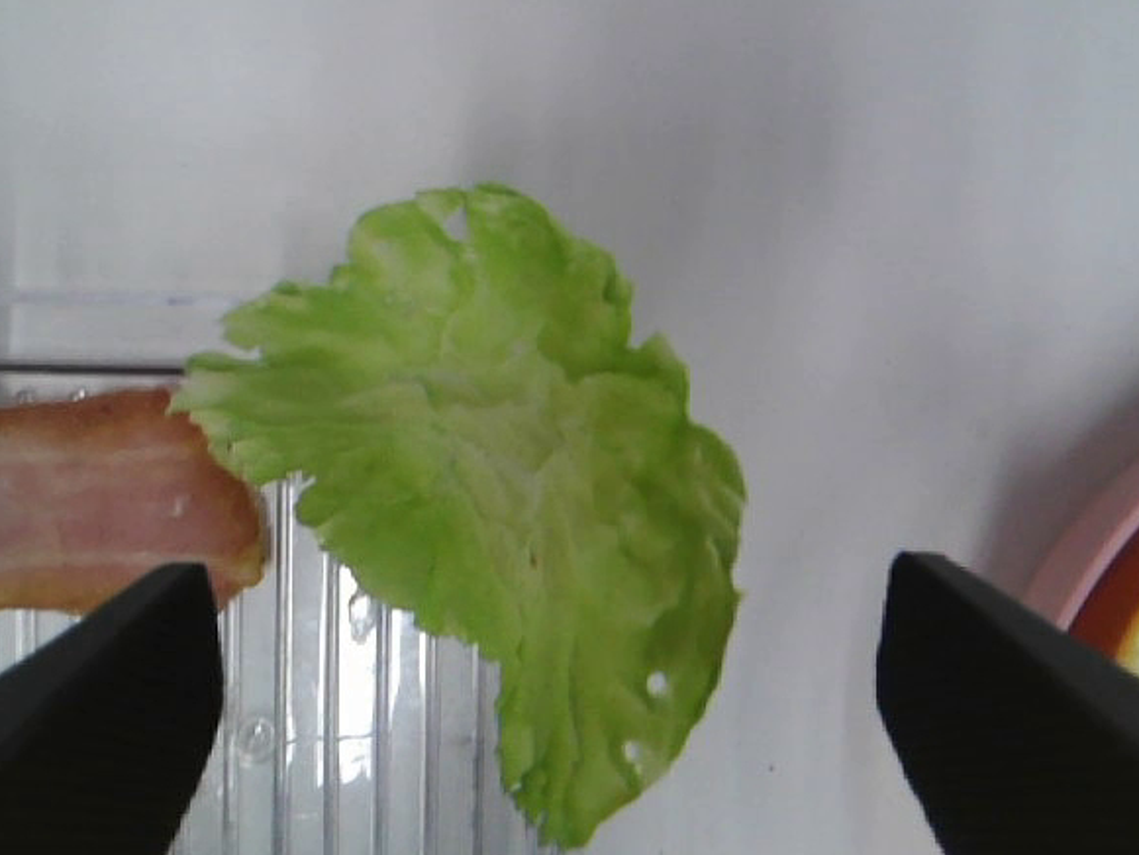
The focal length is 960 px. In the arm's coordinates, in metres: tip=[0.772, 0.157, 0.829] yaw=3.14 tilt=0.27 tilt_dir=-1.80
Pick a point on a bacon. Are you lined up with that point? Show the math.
Bacon: at (57, 502)
Where the gripper would land: (526, 524)
Offset right in the image ≈ -0.097 m
Offset up in the image ≈ -0.006 m, ignoring height (the point only appears above the landing spot because of the viewpoint)
Image right, in the arm's axes = (cos(yaw), sin(yaw)) = (cos(3.14), sin(3.14)) = (-1.000, 0.002)
Image up, in the arm's axes = (-sin(yaw), cos(yaw)) = (-0.002, -1.000)
Move = offset right · image right + offset up · image up = -0.097 · (-1.000, 0.002) + (-0.006) · (-0.002, -1.000) = (0.097, 0.006) m
Target = tip + move = (0.772, 0.157) + (0.097, 0.006) = (0.869, 0.163) m
Distance to move = √(0.097² + 0.006²) = 0.097 m
Lined up (within 0.02 m)? 0.097 ≥ 0.02, so no
